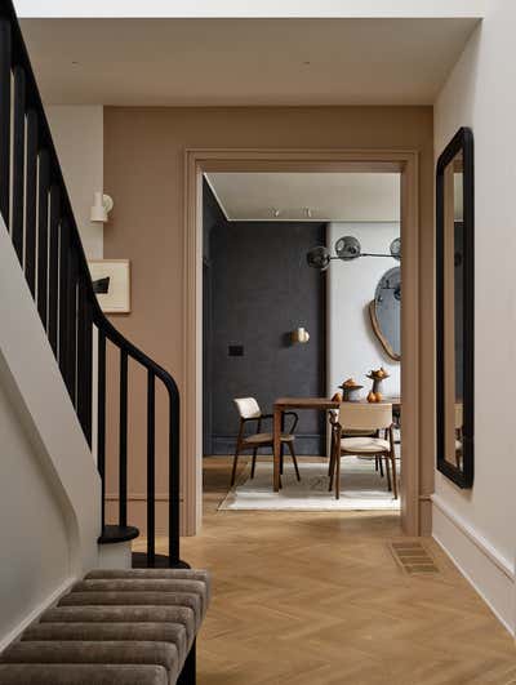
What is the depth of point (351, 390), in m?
8.41
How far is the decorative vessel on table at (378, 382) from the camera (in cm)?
864.8
